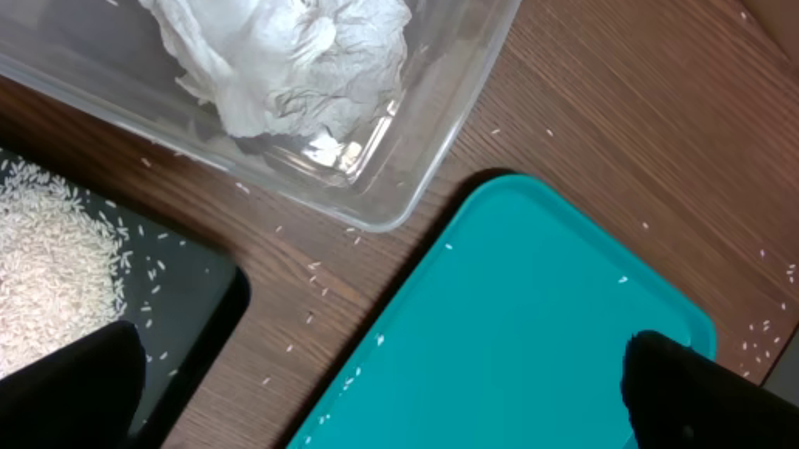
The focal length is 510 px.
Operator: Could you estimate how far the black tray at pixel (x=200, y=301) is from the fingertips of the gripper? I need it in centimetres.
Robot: 28.4 centimetres
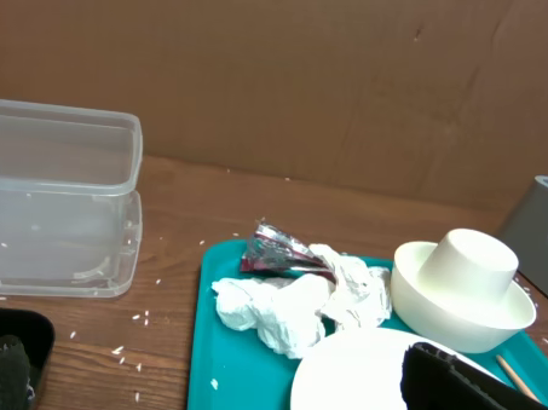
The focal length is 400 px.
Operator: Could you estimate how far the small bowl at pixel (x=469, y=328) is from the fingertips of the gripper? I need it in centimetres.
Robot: 30.3 centimetres
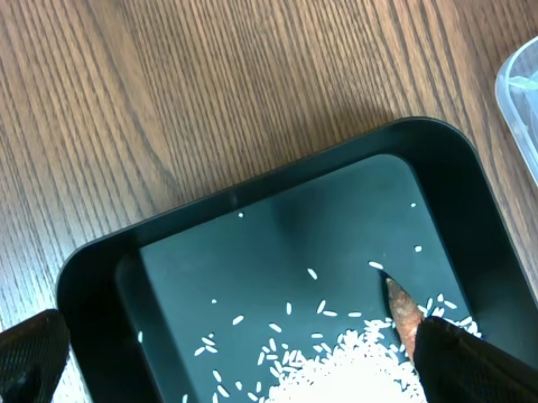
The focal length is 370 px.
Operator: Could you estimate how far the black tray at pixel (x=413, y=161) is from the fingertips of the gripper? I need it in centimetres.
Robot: 13.1 centimetres
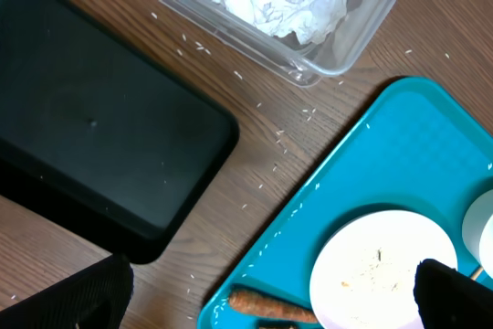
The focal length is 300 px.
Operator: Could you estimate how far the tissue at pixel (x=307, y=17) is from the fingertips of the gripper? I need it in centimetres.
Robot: 26.6 centimetres
